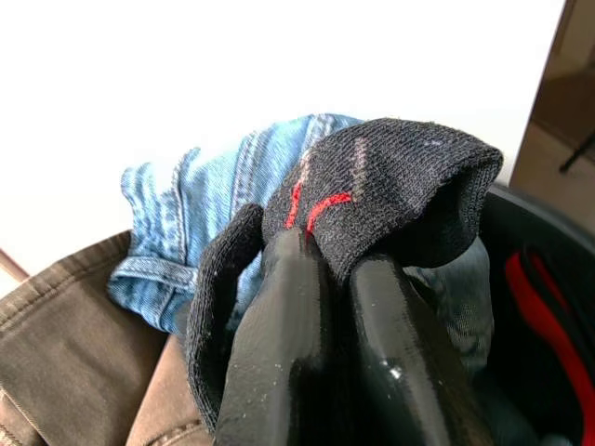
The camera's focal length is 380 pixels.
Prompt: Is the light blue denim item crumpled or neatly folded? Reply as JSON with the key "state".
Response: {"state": "crumpled"}

Prompt: Find the depth of point (x=167, y=268).
Response: 22.0 centimeters

Prompt: What is the depth value of the spot @ (x=535, y=296)?
Response: 22.0 centimeters

Prompt: Range to point (x=282, y=224)?
Response: 11.7 centimeters

Prompt: Estimate depth: the brown garment @ (x=66, y=354).
Response: 18.8 centimeters

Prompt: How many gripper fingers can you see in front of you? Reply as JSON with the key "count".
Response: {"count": 2}

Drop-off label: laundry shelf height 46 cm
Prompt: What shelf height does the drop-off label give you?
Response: 46 cm

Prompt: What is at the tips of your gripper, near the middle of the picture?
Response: It is a dark grey knitted item, like a sock, with red markings.

